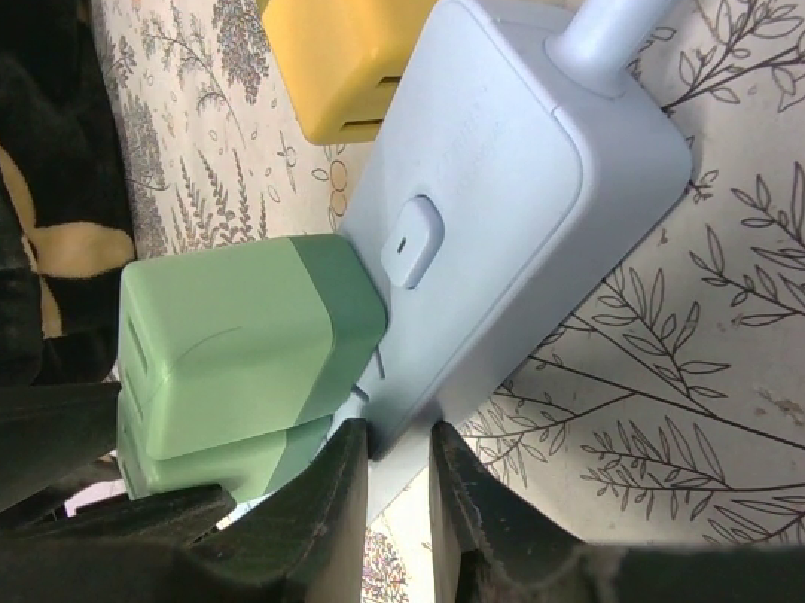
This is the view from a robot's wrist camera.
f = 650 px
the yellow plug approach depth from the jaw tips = 47 millimetres
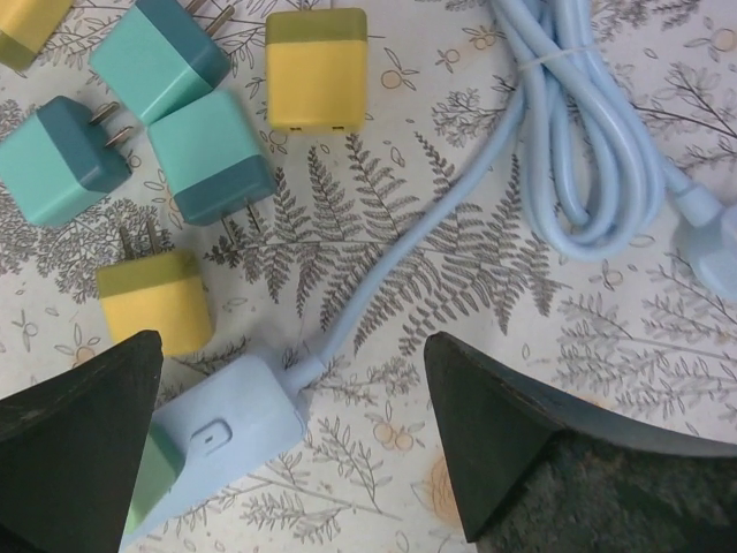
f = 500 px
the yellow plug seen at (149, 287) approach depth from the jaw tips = 52 millimetres
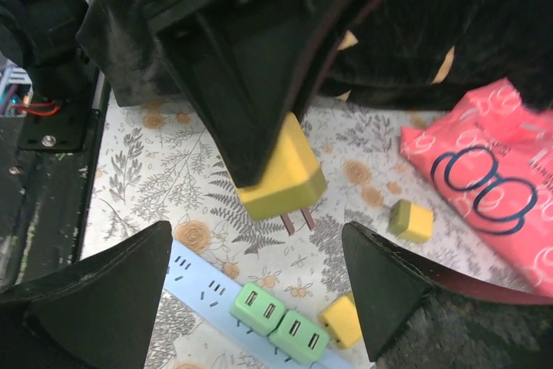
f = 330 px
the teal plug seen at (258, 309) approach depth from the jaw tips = 17 millimetres
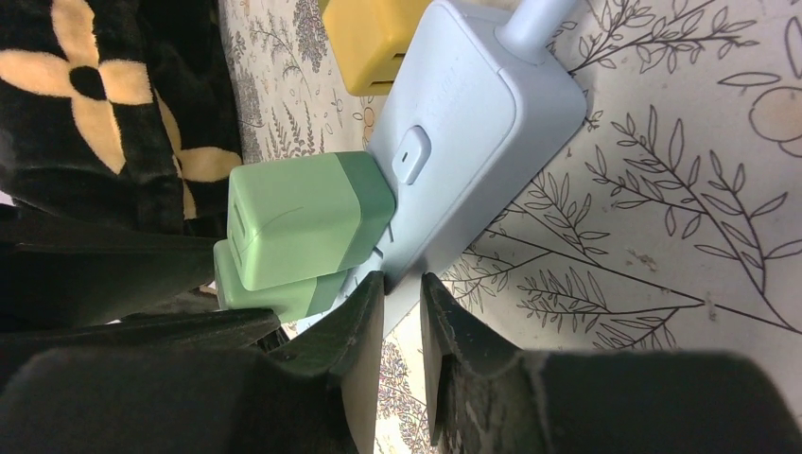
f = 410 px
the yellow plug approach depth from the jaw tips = 50 millimetres
